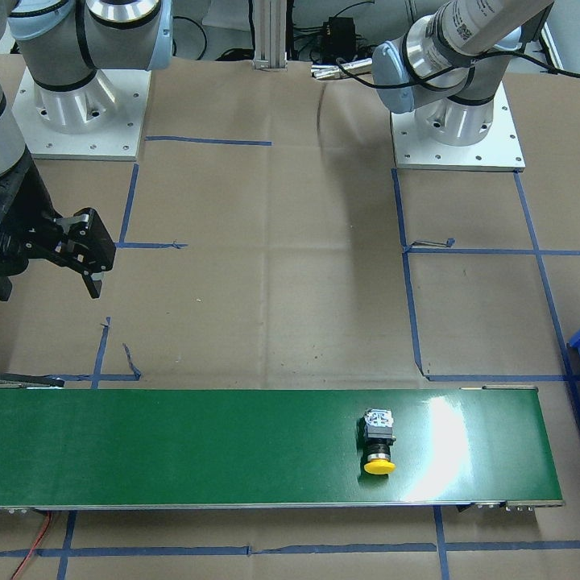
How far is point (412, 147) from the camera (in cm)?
109.0
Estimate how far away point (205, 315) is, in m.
0.906
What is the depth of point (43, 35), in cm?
89.7
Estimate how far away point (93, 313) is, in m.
0.898
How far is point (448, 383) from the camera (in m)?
0.866
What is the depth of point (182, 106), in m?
1.137
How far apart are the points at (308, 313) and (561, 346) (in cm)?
40.9
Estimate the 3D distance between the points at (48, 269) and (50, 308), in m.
0.075
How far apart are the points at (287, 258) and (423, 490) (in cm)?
43.8
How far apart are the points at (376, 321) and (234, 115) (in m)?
0.531
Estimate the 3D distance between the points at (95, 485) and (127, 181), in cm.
56.4
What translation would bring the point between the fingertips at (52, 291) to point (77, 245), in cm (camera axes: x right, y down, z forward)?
4.4, -4.4, -4.3
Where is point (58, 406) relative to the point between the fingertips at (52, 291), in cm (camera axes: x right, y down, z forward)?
-6.9, 15.2, 16.7
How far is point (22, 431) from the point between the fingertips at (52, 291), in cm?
26.1
